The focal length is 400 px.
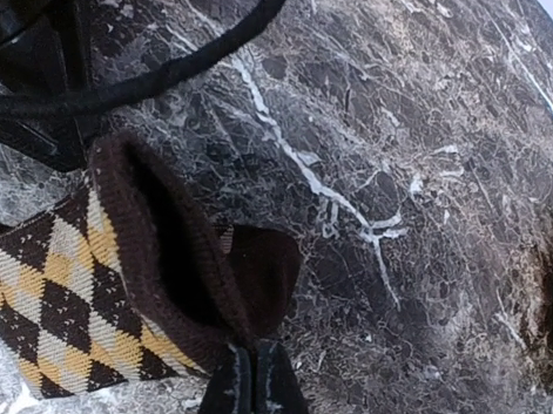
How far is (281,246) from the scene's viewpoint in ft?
0.675

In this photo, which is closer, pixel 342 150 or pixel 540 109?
pixel 342 150

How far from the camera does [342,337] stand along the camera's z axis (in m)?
0.216

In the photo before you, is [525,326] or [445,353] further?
[525,326]

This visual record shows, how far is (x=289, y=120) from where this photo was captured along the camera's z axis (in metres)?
0.229

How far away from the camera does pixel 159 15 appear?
0.218m

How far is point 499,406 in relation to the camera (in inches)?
9.56

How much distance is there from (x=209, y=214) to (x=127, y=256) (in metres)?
0.117

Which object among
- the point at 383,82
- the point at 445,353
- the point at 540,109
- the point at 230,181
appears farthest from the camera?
the point at 540,109

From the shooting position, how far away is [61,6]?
0.137 meters

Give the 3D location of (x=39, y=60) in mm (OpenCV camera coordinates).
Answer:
(-80, -51, 115)

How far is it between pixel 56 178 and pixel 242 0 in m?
0.158

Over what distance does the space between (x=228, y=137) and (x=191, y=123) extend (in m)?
0.021

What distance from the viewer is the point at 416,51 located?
0.271m

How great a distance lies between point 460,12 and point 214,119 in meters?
0.244

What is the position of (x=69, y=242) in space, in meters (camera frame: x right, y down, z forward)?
(-0.077, 0.013, 0.136)

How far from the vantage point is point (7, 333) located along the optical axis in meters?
0.144

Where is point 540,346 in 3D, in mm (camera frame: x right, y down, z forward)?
(215, 109, 264)

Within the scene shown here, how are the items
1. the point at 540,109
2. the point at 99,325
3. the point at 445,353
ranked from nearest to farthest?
the point at 99,325 < the point at 445,353 < the point at 540,109

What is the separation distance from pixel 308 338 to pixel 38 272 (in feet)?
0.460

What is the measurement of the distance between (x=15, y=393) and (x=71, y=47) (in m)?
0.171

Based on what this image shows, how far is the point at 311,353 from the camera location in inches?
8.22

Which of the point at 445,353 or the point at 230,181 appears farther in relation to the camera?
the point at 445,353
